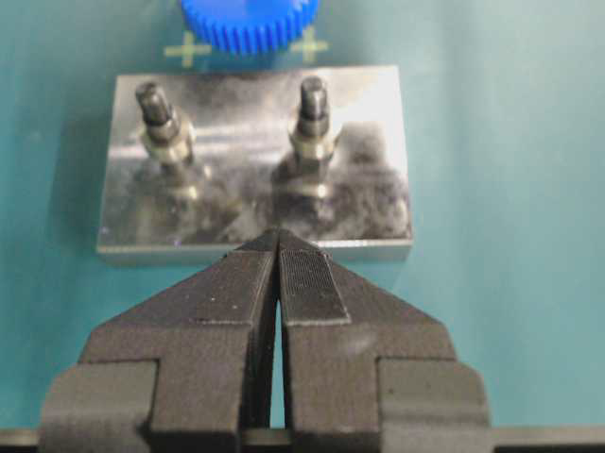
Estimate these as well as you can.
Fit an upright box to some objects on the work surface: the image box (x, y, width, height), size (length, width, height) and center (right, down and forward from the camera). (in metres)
metal block with pegs: [97, 67, 315, 197], [0.146, 0.101, 0.077], [-0.023, -0.040, 0.281] m

